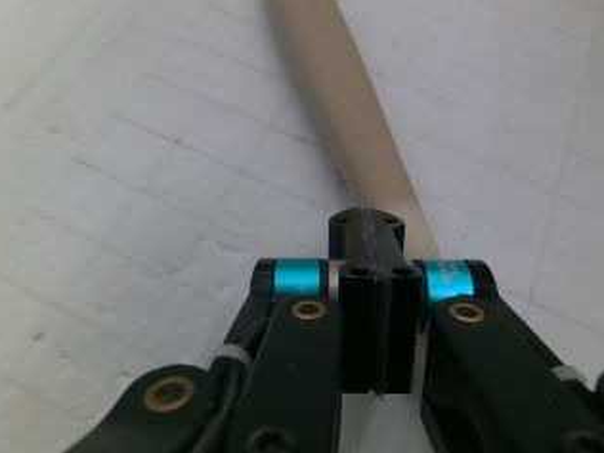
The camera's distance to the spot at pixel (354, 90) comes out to 11.1 centimeters.
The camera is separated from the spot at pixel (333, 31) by 13.3 centimeters.
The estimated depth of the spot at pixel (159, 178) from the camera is 13.0 centimeters.
